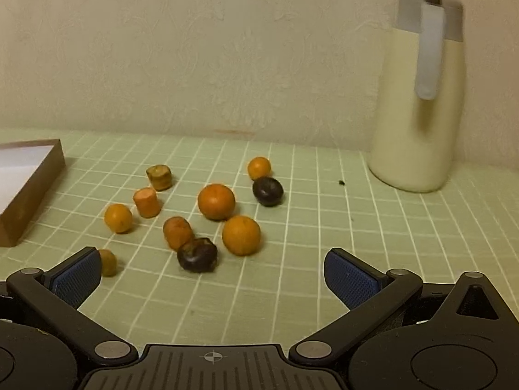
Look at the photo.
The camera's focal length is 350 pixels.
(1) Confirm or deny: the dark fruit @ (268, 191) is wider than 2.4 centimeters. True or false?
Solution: True
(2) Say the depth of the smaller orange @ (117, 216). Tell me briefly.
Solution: The z-distance from the camera to the smaller orange @ (117, 216) is 37.8 centimeters.
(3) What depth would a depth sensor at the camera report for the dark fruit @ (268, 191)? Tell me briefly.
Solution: The distance between the lens and the dark fruit @ (268, 191) is 42.0 centimeters.
